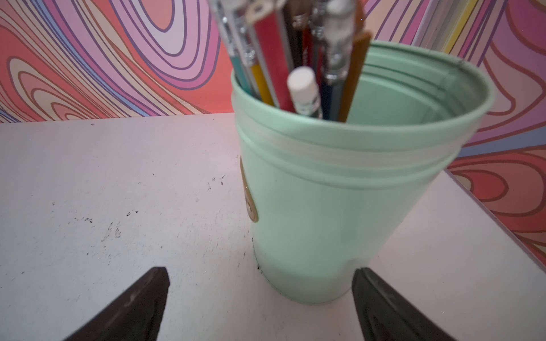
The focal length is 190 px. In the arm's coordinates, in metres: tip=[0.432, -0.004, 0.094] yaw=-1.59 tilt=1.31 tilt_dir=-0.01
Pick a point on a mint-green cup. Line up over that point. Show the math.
Mint-green cup: pixel (425, 87)
Spot straight below the gripper: (265, 324)
Gap right in the image: about 0.088 m
Gap up in the image: about 0.070 m
Image right, in the arm's axes = (cos(yaw), sin(yaw)) = (cos(-1.59), sin(-1.59)) = (-0.019, -1.000)
Image up, in the arm's axes = (-sin(yaw), cos(yaw)) = (1.000, -0.019)
Move = gap right * image right + gap up * image up = 0.088 * (-0.019, -1.000) + 0.070 * (1.000, -0.019) = (0.068, -0.089) m
Target = tip + move = (0.432, -0.004) + (0.068, -0.089) = (0.500, -0.093) m
Length of the move = sqrt(0.068^2 + (-0.089)^2) = 0.112 m
Lined up before the move (within 0.02 m)? 0.112 >= 0.02, so no
